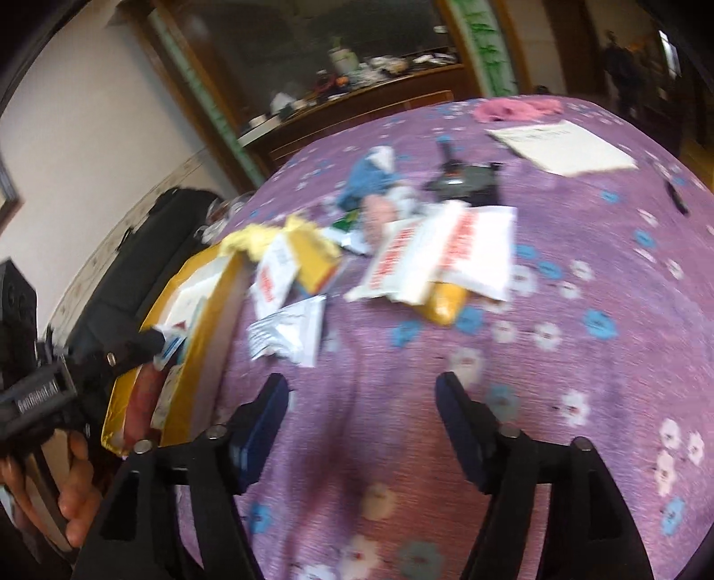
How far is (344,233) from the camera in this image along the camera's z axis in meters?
0.264

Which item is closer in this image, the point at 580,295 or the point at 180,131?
the point at 580,295

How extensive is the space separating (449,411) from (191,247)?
1242 mm

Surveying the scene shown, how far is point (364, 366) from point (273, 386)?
94 mm

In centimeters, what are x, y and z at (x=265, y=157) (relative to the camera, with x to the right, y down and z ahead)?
(-49.5, -78.8, 123.8)

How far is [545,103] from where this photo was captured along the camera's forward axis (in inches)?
14.25

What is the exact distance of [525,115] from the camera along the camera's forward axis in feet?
1.143

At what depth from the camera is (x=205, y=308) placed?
0.239 metres

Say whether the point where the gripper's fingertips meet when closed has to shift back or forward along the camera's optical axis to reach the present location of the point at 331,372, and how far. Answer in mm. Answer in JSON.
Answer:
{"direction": "forward", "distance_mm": 62}

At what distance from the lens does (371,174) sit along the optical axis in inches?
9.36

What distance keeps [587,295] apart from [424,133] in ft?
1.392

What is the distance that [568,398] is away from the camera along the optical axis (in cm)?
11.4

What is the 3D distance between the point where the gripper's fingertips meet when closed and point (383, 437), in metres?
0.043

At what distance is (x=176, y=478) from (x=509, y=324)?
0.186 meters

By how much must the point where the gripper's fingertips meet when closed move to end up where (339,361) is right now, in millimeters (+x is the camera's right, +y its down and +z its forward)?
(-16, 1, 66)

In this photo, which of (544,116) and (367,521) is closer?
(367,521)

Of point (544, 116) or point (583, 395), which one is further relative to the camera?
point (544, 116)

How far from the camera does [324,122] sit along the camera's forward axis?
3.418 feet

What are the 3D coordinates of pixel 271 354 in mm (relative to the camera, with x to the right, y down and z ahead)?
(-76, 40, 229)

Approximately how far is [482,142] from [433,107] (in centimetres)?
32.3

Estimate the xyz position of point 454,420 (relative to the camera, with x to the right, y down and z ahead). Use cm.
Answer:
(3.2, 3.8, 8.6)

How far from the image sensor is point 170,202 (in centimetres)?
99.2

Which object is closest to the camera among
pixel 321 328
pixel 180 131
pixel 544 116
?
pixel 321 328

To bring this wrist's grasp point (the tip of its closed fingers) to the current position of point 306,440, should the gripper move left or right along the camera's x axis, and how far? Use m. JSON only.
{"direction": "left", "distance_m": 0.036}

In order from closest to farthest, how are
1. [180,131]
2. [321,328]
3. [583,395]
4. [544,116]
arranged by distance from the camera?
1. [583,395]
2. [321,328]
3. [544,116]
4. [180,131]

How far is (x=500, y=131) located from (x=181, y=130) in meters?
1.653

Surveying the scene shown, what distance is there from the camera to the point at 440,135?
0.398 metres
